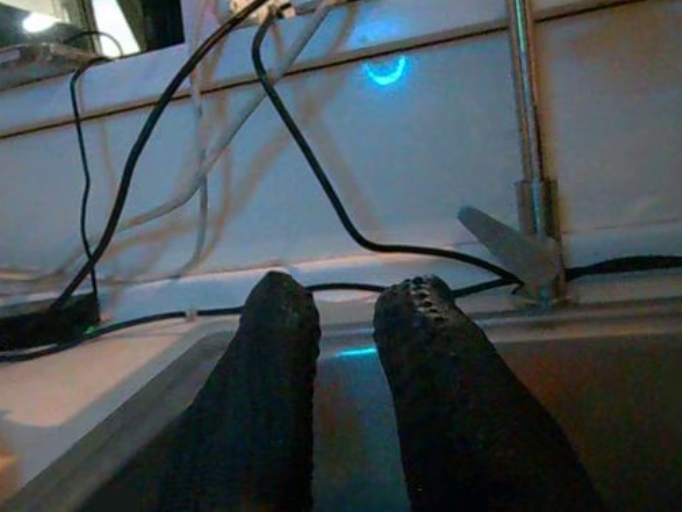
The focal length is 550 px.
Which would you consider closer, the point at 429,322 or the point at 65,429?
the point at 429,322

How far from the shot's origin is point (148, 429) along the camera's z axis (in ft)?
1.03

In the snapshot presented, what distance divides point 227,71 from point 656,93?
322 mm

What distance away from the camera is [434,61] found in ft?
1.35

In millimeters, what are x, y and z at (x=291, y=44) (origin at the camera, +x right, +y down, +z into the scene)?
(-39, -164, 414)

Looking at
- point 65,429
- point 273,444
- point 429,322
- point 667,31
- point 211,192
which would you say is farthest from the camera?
point 211,192

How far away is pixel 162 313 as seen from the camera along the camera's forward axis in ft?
1.67

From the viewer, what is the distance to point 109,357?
43.8 centimetres

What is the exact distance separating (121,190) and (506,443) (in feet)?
1.34

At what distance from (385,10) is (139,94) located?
22.0cm

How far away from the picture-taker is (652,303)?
1.212 feet

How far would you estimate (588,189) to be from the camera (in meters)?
0.42

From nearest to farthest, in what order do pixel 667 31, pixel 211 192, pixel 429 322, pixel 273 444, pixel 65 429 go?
pixel 273 444 → pixel 429 322 → pixel 65 429 → pixel 667 31 → pixel 211 192

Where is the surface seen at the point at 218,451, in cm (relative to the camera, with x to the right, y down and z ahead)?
(-1.4, 2.3, 6.2)

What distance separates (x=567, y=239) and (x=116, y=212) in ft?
1.17

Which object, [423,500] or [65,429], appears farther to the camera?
[65,429]

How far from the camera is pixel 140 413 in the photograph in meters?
0.33

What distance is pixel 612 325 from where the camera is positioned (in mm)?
356

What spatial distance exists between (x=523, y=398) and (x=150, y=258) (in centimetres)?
49.2

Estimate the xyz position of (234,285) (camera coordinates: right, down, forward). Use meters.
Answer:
(-0.099, 0.028, 0.495)

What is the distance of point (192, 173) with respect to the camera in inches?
18.80

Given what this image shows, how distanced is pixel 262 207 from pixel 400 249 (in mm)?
139

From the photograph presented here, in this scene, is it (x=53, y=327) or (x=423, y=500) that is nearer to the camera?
(x=423, y=500)
